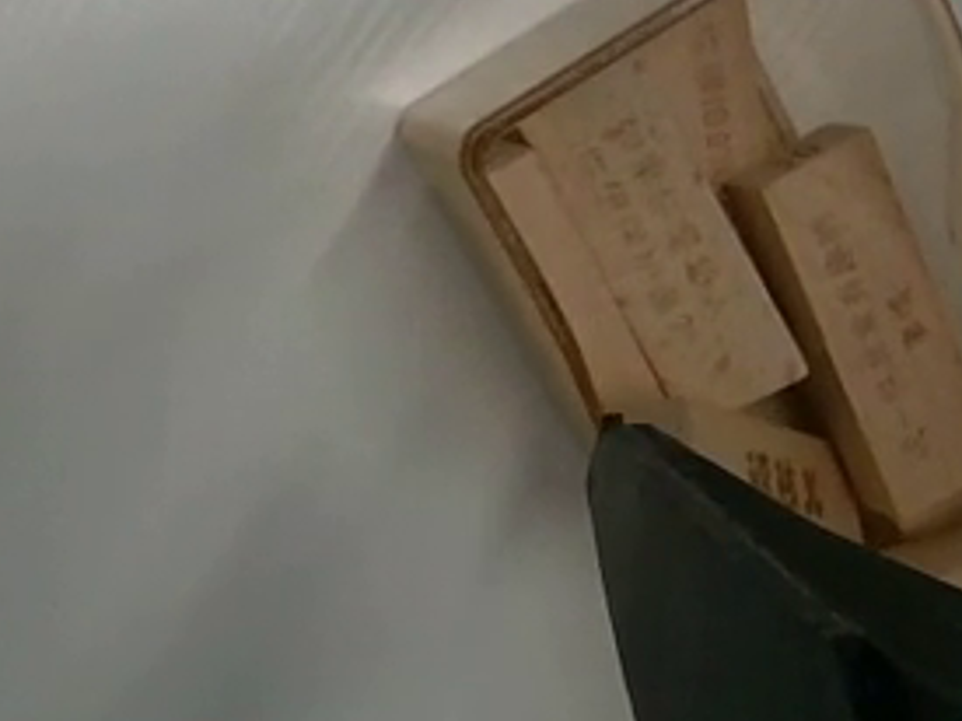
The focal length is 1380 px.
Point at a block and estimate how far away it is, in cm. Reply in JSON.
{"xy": [820, 215], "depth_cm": 25.0}
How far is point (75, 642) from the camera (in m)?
0.278
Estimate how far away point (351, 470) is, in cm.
28.0
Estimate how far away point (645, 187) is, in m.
0.246
